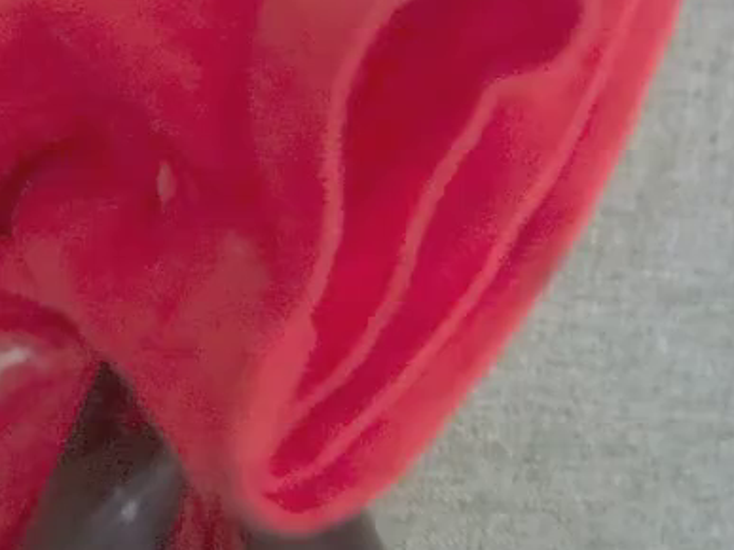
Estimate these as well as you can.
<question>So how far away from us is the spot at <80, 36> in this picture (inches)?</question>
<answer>3.1</answer>
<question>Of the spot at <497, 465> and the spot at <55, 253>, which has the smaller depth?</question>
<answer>spot at <55, 253></answer>
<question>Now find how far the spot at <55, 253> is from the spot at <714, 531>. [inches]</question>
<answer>4.5</answer>
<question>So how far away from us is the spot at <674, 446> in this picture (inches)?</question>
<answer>5.9</answer>
